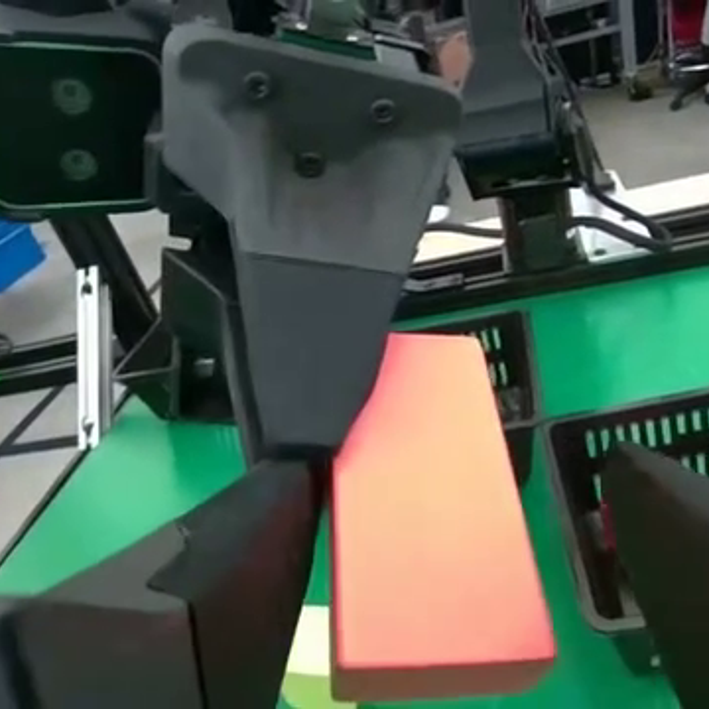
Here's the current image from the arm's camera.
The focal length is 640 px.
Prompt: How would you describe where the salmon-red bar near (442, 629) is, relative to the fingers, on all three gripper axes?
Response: Go 5 mm left, 6 mm down and 31 mm back.

